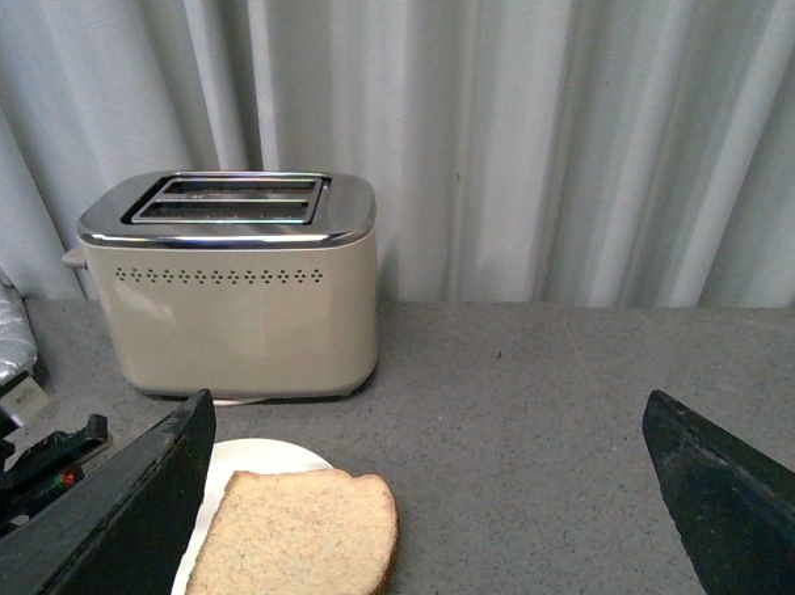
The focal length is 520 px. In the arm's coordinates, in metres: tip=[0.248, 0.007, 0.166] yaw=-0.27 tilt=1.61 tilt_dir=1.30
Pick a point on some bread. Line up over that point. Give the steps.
Bread: at (299, 532)
Going straight down, the gripper lands: below the image
Offset right in the image ~ -0.068 m
Offset up in the image ~ 0.161 m
Image right, in the arm's axes = (cos(yaw), sin(yaw)) = (cos(-0.27), sin(-0.27)) = (0.964, -0.267)
Image up, in the arm's axes = (-sin(yaw), cos(yaw)) = (0.267, 0.964)
Move = offset right * image right + offset up * image up = -0.068 * (0.964, -0.267) + 0.161 * (0.267, 0.964) = (-0.023, 0.173) m
Target = tip + move = (0.248, 0.007) + (-0.023, 0.173) = (0.225, 0.180) m
Distance to move = sqrt((-0.023)**2 + 0.173**2) = 0.175 m
Lined up before the move (within 0.02 m)? 0.175 >= 0.02, so no
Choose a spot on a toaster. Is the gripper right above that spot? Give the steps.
Toaster: at (238, 300)
Going straight down, the gripper lands: below the image
Offset right in the image ~ -0.127 m
Offset up in the image ~ 0.299 m
Image right, in the arm's axes = (cos(yaw), sin(yaw)) = (cos(-0.27), sin(-0.27)) = (0.964, -0.267)
Image up, in the arm's axes = (-sin(yaw), cos(yaw)) = (0.267, 0.964)
Move = offset right * image right + offset up * image up = -0.127 * (0.964, -0.267) + 0.299 * (0.267, 0.964) = (-0.043, 0.322) m
Target = tip + move = (0.248, 0.007) + (-0.043, 0.322) = (0.205, 0.329) m
Distance to move = sqrt((-0.043)**2 + 0.322**2) = 0.325 m
Lined up (within 0.02 m)? 0.325 >= 0.02, so no
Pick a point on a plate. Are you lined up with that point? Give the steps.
Plate: at (234, 460)
Going straight down, the gripper lands: below the image
Offset right in the image ~ -0.134 m
Offset up in the image ~ 0.238 m
Image right, in the arm's axes = (cos(yaw), sin(yaw)) = (cos(-0.27), sin(-0.27)) = (0.964, -0.267)
Image up, in the arm's axes = (-sin(yaw), cos(yaw)) = (0.267, 0.964)
Move = offset right * image right + offset up * image up = -0.134 * (0.964, -0.267) + 0.238 * (0.267, 0.964) = (-0.066, 0.265) m
Target = tip + move = (0.248, 0.007) + (-0.066, 0.265) = (0.182, 0.272) m
Distance to move = sqrt((-0.066)**2 + 0.265**2) = 0.273 m
Lined up (within 0.02 m)? 0.273 >= 0.02, so no
